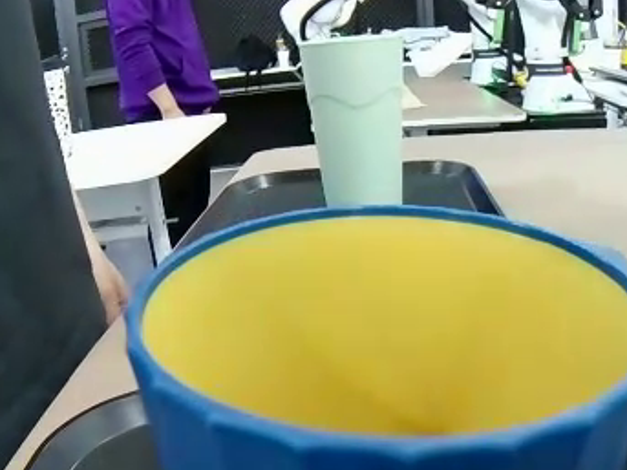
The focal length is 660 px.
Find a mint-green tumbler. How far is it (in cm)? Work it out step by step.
Pixel: (357, 117)
Endpoints: (313, 121), (401, 118)
Size in pixels = sqrt((401 - 313)**2 + (121 - 118)**2) = 88 px
True size ~ 7.3 cm
Depth = focal length * true size / size in pixels = 660 * 7.3 / 88 = 54.8 cm
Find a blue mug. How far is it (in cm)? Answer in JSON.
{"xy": [410, 456], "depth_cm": 6.0}
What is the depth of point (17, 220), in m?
0.357
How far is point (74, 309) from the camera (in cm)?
41.8
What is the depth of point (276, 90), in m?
3.937
